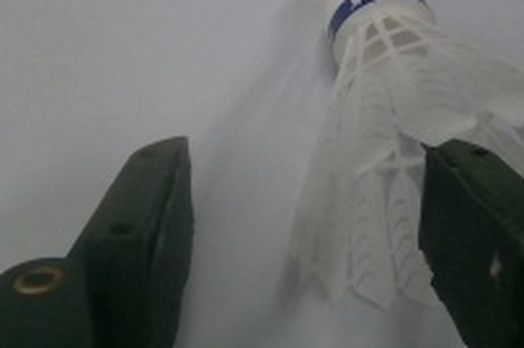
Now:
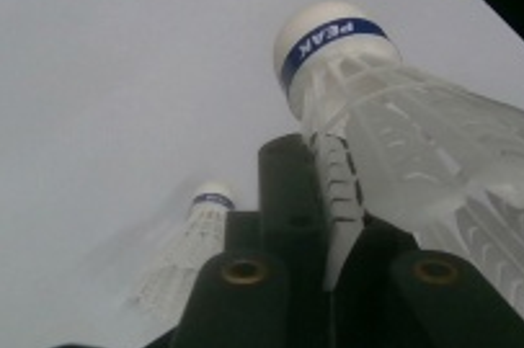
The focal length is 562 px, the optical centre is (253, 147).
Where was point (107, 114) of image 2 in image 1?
out of view
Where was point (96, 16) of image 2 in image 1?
out of view
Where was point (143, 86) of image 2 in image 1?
out of view
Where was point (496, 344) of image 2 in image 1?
on the gripper
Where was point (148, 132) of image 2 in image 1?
out of view
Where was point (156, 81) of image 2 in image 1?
out of view
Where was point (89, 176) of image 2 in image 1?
out of view
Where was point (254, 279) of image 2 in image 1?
on the gripper
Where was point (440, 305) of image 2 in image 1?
on the gripper
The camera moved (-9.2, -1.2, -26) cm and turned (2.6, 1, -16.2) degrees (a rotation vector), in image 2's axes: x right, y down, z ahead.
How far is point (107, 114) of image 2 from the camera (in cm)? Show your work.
Match in image 1: out of view, so can't triangulate
Depth ~ 34.4 cm
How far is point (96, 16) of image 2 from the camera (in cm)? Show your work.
Match in image 1: out of view, so can't triangulate
Depth ~ 36.9 cm
